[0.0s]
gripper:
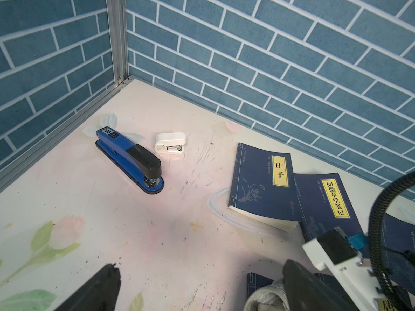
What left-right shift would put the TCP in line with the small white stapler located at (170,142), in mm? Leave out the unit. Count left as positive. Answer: 62
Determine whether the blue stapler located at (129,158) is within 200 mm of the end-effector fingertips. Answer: No
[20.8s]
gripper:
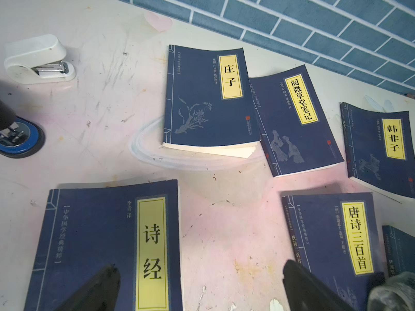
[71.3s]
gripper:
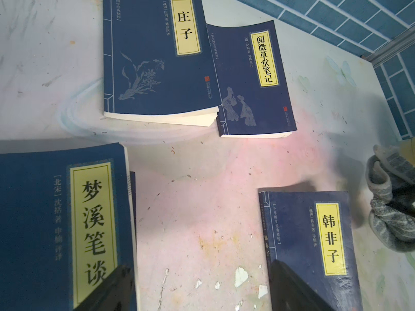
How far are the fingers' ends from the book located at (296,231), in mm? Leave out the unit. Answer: 190
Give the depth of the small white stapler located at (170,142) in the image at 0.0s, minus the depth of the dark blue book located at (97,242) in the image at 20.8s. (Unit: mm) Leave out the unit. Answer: 192
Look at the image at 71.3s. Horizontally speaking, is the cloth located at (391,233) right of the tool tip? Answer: Yes
